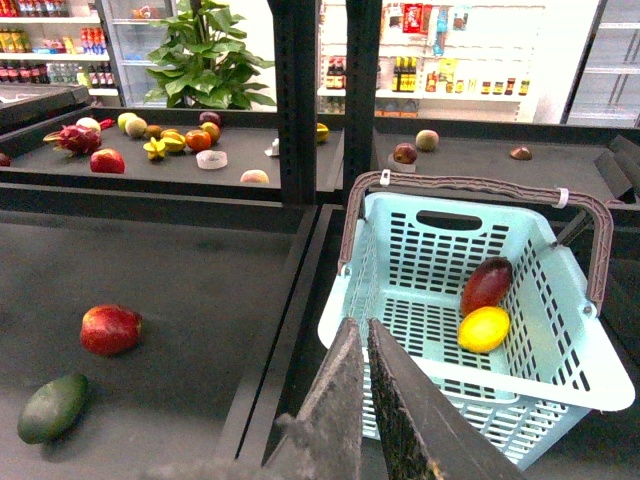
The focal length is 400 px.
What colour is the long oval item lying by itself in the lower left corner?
It is dark green.
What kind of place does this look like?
It looks like a grocery shop with dark produce counters and stocked shelves behind them.
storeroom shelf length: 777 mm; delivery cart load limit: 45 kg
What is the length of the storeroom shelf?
777 mm
Could you estimate how far the surface at (64, 94) is from the camera? Use inches. Format: JSON
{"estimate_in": 65.0}
Less than 10in between the lens and the lemon at (485, 329)? Format: JSON
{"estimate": false}
please estimate depth for the red fruit at (110, 329)
Use inches. Format: JSON
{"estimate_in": 23.5}
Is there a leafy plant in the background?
Yes, there is.
